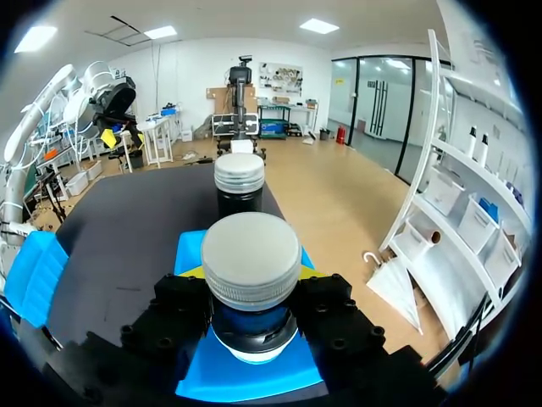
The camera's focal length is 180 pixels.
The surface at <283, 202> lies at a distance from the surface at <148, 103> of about 383.4 cm.
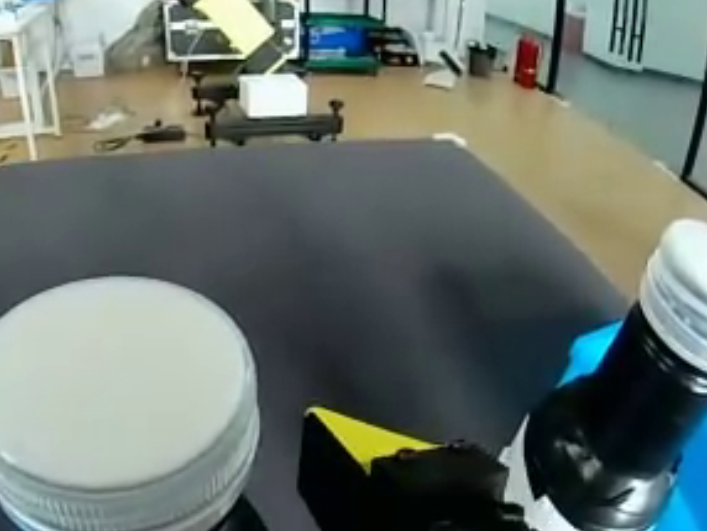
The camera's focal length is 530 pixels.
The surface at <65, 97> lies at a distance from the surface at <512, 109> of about 305.4 cm.
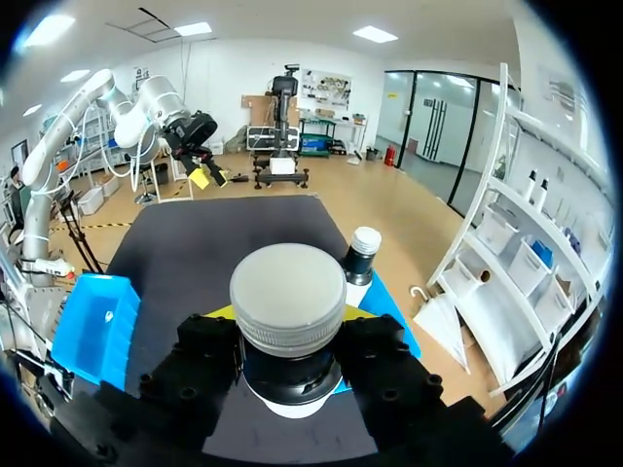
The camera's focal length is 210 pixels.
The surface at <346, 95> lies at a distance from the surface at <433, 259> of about 380.4 cm.
